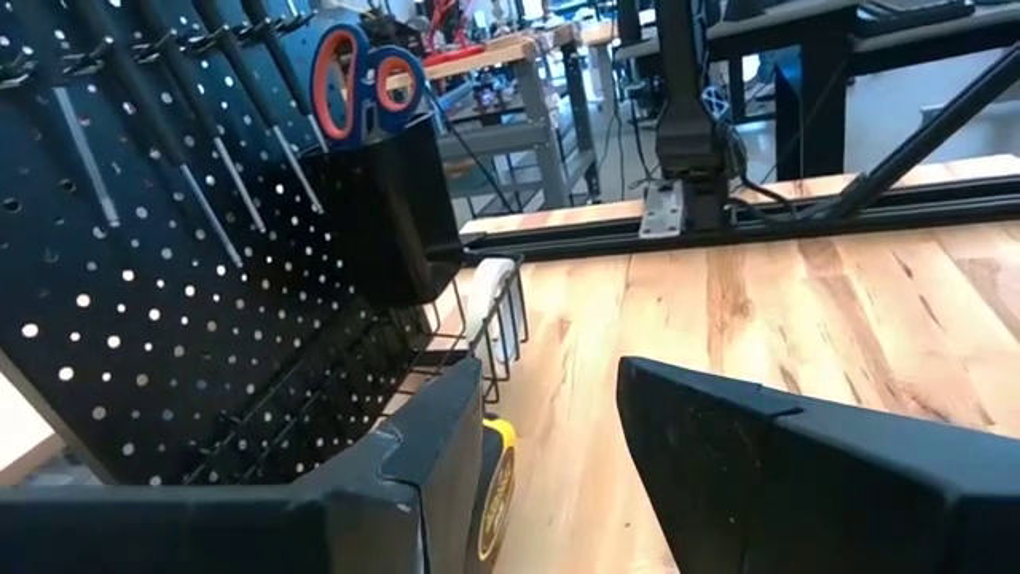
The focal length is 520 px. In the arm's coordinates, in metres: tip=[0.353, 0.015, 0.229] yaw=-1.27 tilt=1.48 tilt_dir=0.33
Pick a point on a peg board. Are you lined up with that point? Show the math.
Peg board: at (207, 372)
Going straight down, the gripper lands: below the image
Error right in the image ~ -0.225 m
Error up in the image ~ 0.175 m
Image right, in the arm's axes = (cos(yaw), sin(yaw)) = (cos(-1.27), sin(-1.27)) = (0.296, -0.955)
Image up, in the arm's axes = (-sin(yaw), cos(yaw)) = (0.955, 0.296)
Move = error right * image right + error up * image up = -0.225 * (0.296, -0.955) + 0.175 * (0.955, 0.296) = (0.101, 0.267) m
New position = tip + move = (0.353, 0.015) + (0.101, 0.267) = (0.454, 0.282) m
Length of the move = sqrt(0.101**2 + 0.267**2) = 0.285 m
Lined up (within 0.02 m)? 0.285 >= 0.02, so no
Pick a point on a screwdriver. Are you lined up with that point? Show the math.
Screwdriver: at (235, 58)
Going straight down, the gripper lands: below the image
Error right in the image ~ -0.177 m
Error up in the image ~ 0.282 m
Image right, in the arm's axes = (cos(yaw), sin(yaw)) = (cos(-1.27), sin(-1.27)) = (0.296, -0.955)
Image up, in the arm's axes = (-sin(yaw), cos(yaw)) = (0.955, 0.296)
Move = error right * image right + error up * image up = -0.177 * (0.296, -0.955) + 0.282 * (0.955, 0.296) = (0.217, 0.253) m
New position = tip + move = (0.353, 0.015) + (0.217, 0.253) = (0.570, 0.268) m
Length of the move = sqrt(0.217**2 + 0.253**2) = 0.333 m
Lined up (within 0.02 m)? 0.333 >= 0.02, so no
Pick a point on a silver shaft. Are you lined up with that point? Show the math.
Silver shaft: at (83, 149)
Going straight down, the gripper lands: below the image
Error right in the image ~ -0.219 m
Error up in the image ~ 0.174 m
Image right, in the arm's axes = (cos(yaw), sin(yaw)) = (cos(-1.27), sin(-1.27)) = (0.296, -0.955)
Image up, in the arm's axes = (-sin(yaw), cos(yaw)) = (0.955, 0.296)
Move = error right * image right + error up * image up = -0.219 * (0.296, -0.955) + 0.174 * (0.955, 0.296) = (0.101, 0.261) m
New position = tip + move = (0.353, 0.015) + (0.101, 0.261) = (0.454, 0.276) m
Length of the move = sqrt(0.101**2 + 0.261**2) = 0.280 m
Lined up (within 0.02 m)? 0.280 >= 0.02, so no
